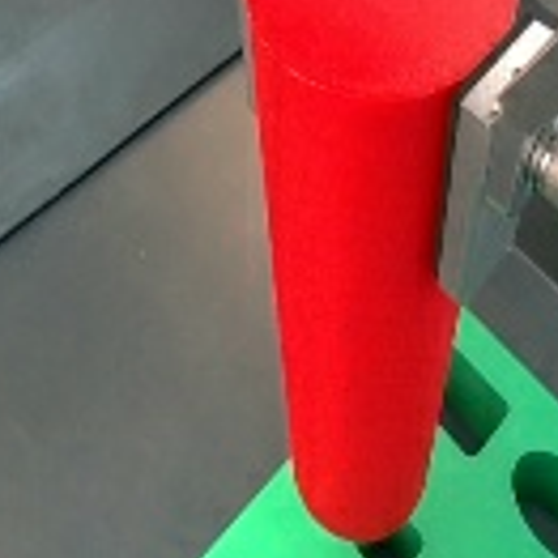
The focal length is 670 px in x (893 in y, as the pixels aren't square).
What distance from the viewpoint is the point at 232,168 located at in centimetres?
52.4

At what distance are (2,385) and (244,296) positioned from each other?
166mm

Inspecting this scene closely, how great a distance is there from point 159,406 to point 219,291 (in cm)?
7.5

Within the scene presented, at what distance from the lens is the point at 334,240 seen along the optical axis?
0.445 ft

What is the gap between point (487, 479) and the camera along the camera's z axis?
343 millimetres

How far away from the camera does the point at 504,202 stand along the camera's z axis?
11.9cm

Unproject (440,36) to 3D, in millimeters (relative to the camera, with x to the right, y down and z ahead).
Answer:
(29, -32, 116)

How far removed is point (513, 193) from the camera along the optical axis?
0.118m

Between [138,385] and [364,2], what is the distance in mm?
352

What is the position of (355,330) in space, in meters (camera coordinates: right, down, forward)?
(0.018, 0.009, 0.151)

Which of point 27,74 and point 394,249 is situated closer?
point 394,249

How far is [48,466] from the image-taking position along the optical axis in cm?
42.6

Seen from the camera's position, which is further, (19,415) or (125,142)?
(125,142)

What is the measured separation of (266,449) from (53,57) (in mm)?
284

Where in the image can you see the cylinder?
(359, 227)

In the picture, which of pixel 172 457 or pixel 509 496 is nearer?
pixel 509 496

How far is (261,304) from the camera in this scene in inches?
18.28

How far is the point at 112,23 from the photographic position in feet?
1.774
